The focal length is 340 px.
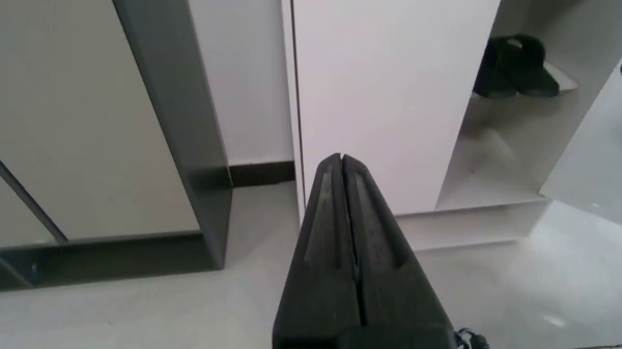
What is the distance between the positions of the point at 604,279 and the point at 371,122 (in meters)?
0.587

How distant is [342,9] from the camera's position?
0.374m

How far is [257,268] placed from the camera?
672 mm

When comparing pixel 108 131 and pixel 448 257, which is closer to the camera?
pixel 108 131

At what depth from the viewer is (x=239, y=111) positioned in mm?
723

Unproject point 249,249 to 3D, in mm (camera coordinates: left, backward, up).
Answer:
(129, -702, -156)

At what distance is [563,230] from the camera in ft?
2.374

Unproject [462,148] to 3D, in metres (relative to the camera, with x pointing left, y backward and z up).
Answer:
(-0.325, -0.721, 0.055)

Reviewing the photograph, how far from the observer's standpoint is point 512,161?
2.250 feet

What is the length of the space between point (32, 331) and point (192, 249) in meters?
0.300

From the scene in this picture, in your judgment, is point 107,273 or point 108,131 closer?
point 108,131

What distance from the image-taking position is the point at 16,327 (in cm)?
59.9

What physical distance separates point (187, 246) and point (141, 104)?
341 mm

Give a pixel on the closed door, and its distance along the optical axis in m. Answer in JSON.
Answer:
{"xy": [399, 93], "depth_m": 0.447}

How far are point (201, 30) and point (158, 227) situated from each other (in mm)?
358

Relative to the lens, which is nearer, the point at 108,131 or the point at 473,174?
the point at 108,131

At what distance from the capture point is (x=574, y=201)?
58.8cm

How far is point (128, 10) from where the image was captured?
1.191ft
